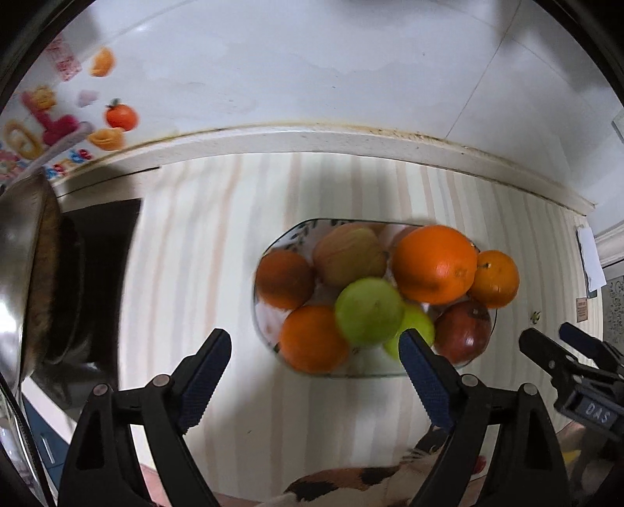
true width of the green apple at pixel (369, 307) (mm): 51
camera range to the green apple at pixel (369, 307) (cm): 16.1
